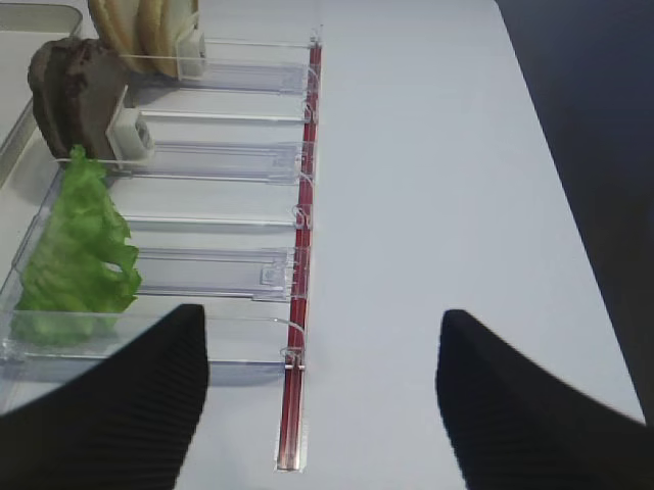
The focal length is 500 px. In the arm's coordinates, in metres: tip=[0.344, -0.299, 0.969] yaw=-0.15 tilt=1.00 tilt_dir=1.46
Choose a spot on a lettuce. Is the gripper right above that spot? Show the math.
Lettuce: at (80, 270)
Going straight down, the gripper lands at: (343, 471)
Error right in the picture ≈ -0.141 m
Error up in the picture ≈ 0.091 m
Picture right, in the arm's axes = (cos(yaw), sin(yaw)) = (cos(-0.15), sin(-0.15)) = (0.989, -0.149)
Picture up, in the arm's axes = (-sin(yaw), cos(yaw)) = (0.149, 0.989)
Move = error right × picture right + error up × picture up = -0.141 × (0.989, -0.149) + 0.091 × (0.149, 0.989) = (-0.126, 0.111) m
Goal = tip + move = (0.344, -0.299) + (-0.126, 0.111) = (0.218, -0.188) m
Length of the move = √((-0.126)² + 0.111²) = 0.168 m
Lined up (within 0.02 m)? 0.168 ≥ 0.02, so no
